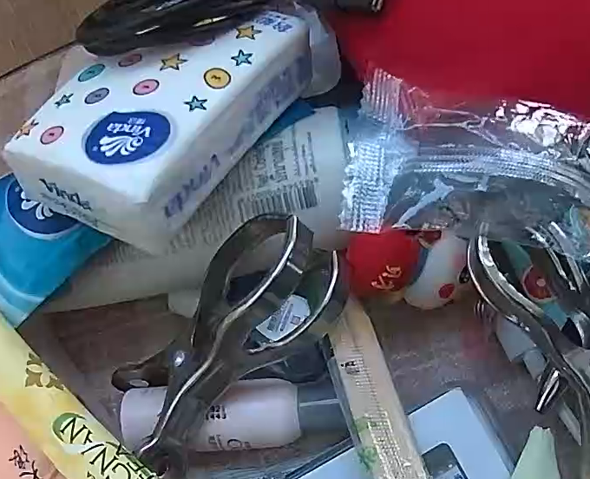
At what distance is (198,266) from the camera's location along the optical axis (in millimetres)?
151

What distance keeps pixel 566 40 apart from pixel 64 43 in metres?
0.221

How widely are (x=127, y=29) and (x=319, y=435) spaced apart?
4.99 inches

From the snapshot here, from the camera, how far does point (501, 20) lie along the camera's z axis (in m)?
0.134

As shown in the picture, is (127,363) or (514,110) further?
(127,363)

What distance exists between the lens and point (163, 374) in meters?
0.153

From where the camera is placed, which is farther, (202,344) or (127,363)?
(127,363)

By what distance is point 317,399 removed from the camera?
0.145 m

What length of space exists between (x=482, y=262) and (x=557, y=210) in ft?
0.077

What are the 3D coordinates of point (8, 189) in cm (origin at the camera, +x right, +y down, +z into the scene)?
(-9.4, -2.1, 15.7)

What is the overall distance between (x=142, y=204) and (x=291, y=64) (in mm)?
58

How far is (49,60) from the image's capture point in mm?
239

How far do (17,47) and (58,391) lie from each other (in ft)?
0.631

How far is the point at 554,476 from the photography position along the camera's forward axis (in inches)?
4.57

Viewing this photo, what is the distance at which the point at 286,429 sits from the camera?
14.2 cm

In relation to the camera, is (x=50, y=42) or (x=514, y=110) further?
(x=50, y=42)

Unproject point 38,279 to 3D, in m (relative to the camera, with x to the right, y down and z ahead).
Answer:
(-0.073, 0.007, 0.140)

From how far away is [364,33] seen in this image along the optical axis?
0.466 feet

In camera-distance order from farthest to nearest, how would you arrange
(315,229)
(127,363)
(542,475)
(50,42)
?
(50,42) → (127,363) → (315,229) → (542,475)

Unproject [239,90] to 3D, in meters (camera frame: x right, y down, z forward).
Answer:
(-0.015, -0.038, 0.132)

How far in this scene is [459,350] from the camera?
6.17 inches

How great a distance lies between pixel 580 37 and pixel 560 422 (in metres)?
0.115

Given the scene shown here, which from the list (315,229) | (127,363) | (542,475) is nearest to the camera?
(542,475)
